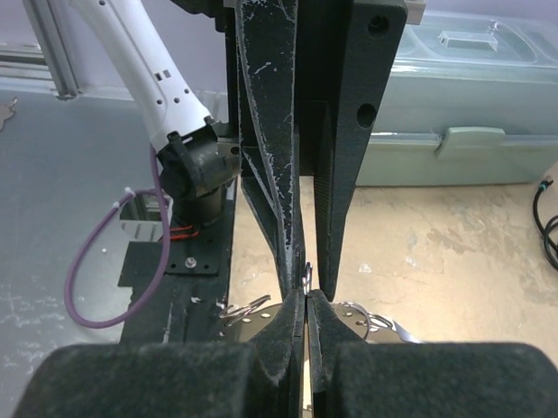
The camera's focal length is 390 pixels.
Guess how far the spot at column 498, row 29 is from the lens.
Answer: 57.7 centimeters
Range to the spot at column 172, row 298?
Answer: 47.7 centimeters
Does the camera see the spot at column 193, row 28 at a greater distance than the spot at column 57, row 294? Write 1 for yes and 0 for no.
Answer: 1
